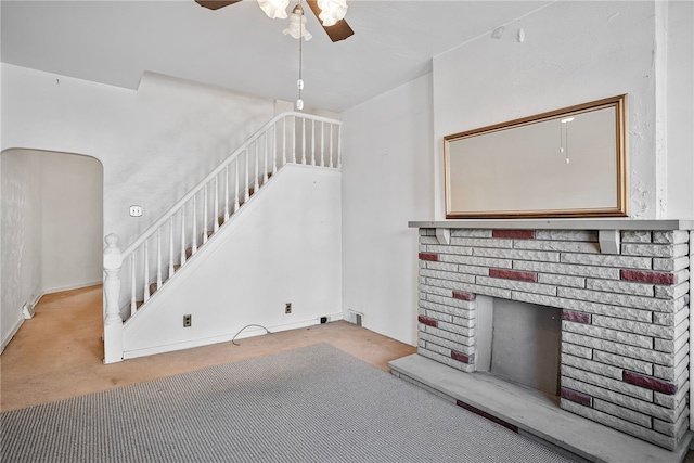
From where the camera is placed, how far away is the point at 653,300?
1923 mm

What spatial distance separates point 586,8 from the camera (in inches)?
88.0

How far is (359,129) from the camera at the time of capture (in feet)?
14.7

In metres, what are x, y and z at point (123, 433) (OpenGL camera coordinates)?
(-1.33, -1.19, -2.14)

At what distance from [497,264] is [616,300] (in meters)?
0.78

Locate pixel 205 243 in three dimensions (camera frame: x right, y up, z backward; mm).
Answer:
(-1477, -125, -3779)

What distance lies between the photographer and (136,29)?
274cm

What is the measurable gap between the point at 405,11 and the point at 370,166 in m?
1.96

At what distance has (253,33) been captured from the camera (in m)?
2.78

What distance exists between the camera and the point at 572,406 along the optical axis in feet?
7.25

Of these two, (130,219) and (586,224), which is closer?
(586,224)

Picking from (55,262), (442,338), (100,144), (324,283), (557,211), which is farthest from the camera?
(55,262)

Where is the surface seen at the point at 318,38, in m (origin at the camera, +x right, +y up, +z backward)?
(-0.23, 1.52, -2.84)

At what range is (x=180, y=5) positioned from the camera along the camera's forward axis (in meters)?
2.44

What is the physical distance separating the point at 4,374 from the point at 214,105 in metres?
3.39

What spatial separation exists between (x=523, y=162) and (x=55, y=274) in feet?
24.3

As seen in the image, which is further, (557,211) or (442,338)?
(442,338)

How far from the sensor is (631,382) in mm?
1985

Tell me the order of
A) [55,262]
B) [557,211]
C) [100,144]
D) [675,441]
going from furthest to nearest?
1. [55,262]
2. [100,144]
3. [557,211]
4. [675,441]

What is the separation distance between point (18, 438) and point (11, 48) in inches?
118

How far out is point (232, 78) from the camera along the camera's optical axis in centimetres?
365

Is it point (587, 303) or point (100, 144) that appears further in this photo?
point (100, 144)

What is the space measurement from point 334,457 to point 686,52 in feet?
9.58
